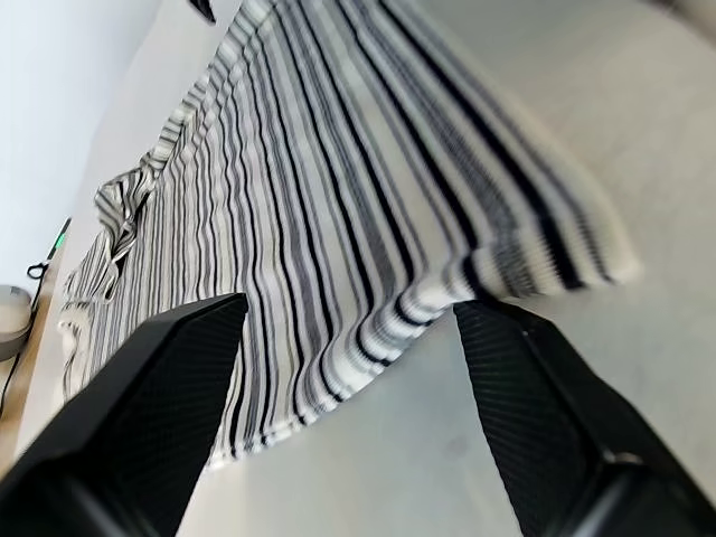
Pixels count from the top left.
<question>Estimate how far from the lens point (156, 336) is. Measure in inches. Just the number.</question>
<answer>2.6</answer>
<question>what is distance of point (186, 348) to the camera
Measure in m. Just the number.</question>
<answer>0.068</answer>
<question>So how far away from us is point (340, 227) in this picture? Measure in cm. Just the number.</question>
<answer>15.5</answer>
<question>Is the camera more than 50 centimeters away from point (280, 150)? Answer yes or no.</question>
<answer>no</answer>
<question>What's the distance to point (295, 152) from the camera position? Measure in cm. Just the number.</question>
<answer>19.7</answer>
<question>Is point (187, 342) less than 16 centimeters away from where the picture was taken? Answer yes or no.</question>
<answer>yes</answer>
